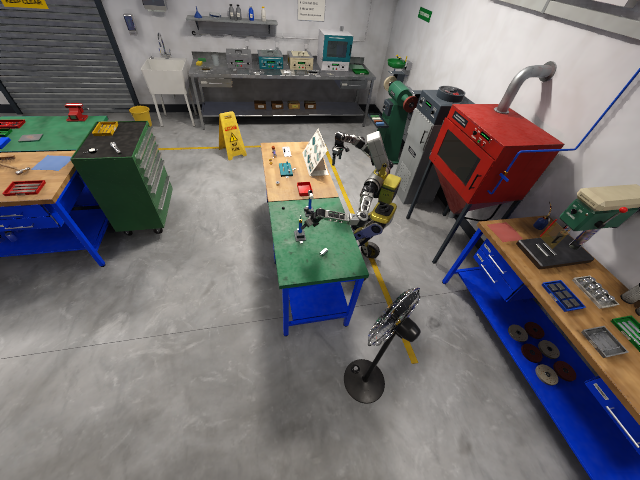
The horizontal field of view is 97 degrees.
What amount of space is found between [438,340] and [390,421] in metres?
0.832

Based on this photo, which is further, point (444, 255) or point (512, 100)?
point (444, 255)

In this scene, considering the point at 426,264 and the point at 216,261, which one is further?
the point at 426,264

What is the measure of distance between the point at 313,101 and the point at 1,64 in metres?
4.651

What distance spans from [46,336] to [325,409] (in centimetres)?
229.9

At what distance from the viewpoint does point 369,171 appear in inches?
169.63

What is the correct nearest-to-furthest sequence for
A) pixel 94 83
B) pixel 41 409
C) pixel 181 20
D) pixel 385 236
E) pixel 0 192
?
pixel 41 409, pixel 0 192, pixel 385 236, pixel 181 20, pixel 94 83

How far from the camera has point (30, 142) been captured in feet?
8.569

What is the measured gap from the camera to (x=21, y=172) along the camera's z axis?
7.514 feet

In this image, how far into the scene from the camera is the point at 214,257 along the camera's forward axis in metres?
2.960

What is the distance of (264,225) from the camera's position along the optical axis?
334.0cm

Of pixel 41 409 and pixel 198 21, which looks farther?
pixel 198 21

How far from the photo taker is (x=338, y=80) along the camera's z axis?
4.768 meters

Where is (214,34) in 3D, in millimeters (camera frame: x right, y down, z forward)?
(-1630, -3175, 4385)

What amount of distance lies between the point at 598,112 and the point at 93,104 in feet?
21.432

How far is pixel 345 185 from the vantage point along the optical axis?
4014 mm

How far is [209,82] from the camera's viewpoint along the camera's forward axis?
4278 mm

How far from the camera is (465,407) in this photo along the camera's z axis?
2.180 meters

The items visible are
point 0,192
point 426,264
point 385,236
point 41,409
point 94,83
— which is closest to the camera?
point 41,409

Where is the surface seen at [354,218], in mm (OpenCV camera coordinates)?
(227, -141, 1864)

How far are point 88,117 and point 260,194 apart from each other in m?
1.951

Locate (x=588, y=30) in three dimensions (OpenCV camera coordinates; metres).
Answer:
(1.973, -1.539, 2.085)

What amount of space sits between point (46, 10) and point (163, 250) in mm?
3907
